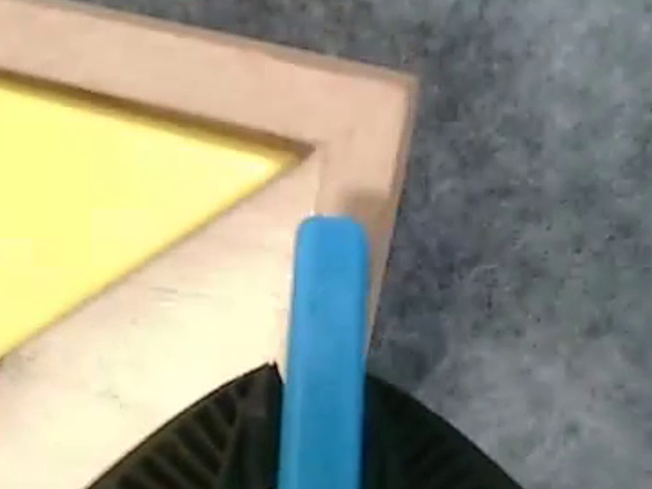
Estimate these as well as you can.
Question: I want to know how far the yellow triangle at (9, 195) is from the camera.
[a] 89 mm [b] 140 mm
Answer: [b]

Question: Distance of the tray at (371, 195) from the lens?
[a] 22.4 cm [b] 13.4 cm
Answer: [b]

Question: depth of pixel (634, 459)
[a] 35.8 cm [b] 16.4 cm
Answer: [b]

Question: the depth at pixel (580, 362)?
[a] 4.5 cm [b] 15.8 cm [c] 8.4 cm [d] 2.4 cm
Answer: [b]

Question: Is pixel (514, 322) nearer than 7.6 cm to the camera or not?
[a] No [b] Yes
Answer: [a]

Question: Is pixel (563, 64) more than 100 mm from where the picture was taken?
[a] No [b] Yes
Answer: [b]

